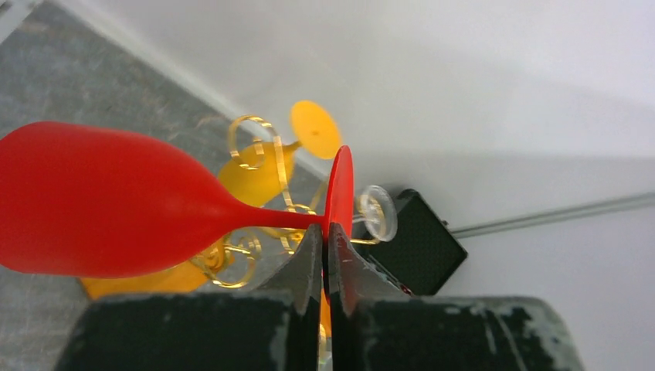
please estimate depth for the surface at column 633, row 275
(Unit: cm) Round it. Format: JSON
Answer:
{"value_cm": 78}
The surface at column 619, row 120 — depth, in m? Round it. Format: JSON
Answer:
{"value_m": 0.64}
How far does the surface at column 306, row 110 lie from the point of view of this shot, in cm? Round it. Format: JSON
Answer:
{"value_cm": 38}
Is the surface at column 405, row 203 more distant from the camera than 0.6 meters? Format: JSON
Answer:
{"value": true}
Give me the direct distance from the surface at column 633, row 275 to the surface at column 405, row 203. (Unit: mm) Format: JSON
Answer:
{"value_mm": 551}
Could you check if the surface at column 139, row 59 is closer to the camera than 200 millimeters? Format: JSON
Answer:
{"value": false}
